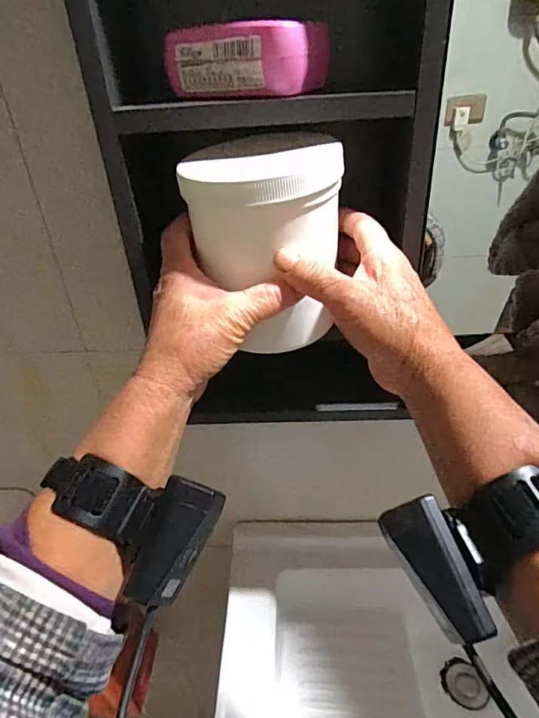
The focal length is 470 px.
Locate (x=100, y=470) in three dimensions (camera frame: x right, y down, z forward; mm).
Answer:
(-97, 63, 268)

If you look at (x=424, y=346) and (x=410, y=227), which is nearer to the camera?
(x=424, y=346)

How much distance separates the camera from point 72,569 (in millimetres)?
253

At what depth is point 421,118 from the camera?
0.308 metres

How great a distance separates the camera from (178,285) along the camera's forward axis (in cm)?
32.1

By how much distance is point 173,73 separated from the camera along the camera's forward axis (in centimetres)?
33.4

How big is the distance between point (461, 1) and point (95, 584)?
1790 millimetres

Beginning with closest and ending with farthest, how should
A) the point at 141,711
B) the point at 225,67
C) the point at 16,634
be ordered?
the point at 16,634
the point at 225,67
the point at 141,711

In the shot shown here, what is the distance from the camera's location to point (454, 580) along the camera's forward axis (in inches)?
9.14

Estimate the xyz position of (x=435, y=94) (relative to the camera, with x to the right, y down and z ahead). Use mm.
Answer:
(106, -169, 300)

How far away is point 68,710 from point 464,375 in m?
0.274

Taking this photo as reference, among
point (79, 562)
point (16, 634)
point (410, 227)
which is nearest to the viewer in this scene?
point (16, 634)

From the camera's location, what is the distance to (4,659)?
8.60 inches

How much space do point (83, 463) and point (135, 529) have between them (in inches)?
1.90

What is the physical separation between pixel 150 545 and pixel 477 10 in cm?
175.9

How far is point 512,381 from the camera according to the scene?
0.416 meters

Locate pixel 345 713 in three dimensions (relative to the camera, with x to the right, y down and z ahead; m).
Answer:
(0.095, 0.441, 0.584)

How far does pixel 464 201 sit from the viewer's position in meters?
1.570

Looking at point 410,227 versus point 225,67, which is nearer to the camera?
point 225,67

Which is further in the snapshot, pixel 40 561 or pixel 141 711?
pixel 141 711

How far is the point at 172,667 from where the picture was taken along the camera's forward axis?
92.4cm

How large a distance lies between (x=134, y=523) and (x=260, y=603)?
0.458 meters

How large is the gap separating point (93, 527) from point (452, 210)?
5.369ft
